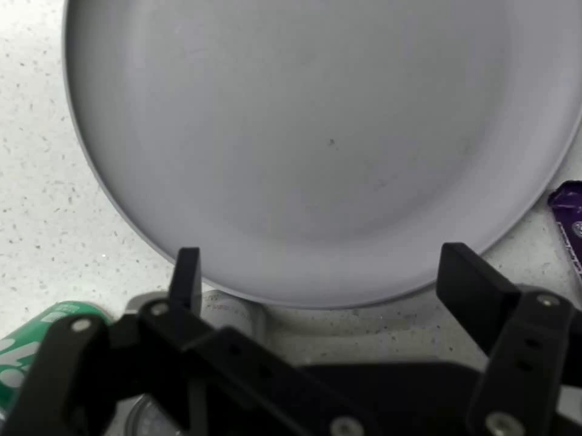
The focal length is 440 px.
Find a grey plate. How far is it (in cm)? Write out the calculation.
Location: (306, 151)
Opposite edges: (85, 154), (565, 154)
Span in pixels = 565 - 85 = 480 px
True span ≈ 24.8 cm
Distance = focal length * true span / span in pixels = 440 * 24.8 / 480 = 22.7 cm
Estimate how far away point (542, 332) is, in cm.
9.8
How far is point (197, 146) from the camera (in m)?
0.248
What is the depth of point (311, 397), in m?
0.077
